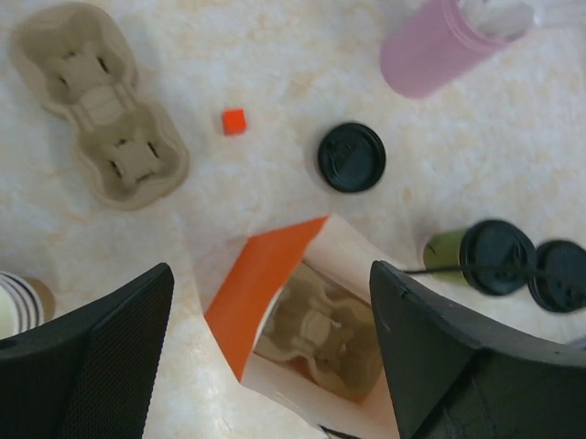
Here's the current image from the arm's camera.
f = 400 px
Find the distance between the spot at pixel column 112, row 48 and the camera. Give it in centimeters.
39.3 cm.

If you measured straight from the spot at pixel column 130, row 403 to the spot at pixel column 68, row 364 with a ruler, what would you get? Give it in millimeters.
Roughly 38 mm.

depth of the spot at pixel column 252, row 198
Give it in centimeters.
Depth: 49.7 cm.

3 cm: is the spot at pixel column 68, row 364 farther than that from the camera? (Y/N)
Y

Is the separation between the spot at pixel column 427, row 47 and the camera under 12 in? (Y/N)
N

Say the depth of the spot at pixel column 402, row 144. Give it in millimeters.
Estimated at 563 mm.

